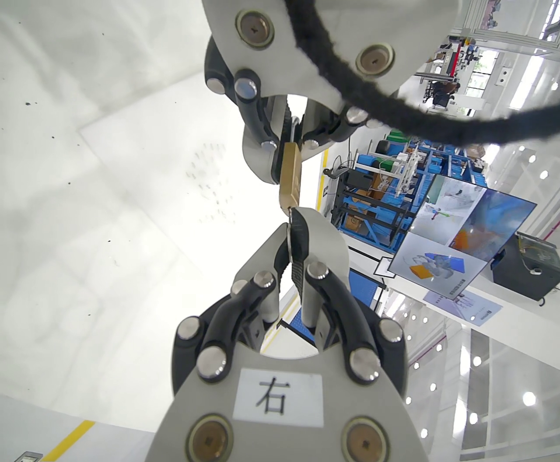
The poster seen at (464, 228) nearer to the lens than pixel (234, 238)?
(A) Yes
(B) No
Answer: (B) No
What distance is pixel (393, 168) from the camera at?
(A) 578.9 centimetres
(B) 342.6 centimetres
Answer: (B) 342.6 centimetres
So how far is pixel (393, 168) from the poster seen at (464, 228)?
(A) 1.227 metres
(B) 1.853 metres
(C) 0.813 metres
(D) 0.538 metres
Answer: (B) 1.853 metres
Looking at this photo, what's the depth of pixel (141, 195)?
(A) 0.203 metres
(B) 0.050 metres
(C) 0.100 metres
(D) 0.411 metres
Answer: (A) 0.203 metres
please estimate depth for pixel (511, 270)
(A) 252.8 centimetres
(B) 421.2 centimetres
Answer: (A) 252.8 centimetres
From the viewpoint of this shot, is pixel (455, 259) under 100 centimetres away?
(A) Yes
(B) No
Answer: (B) No
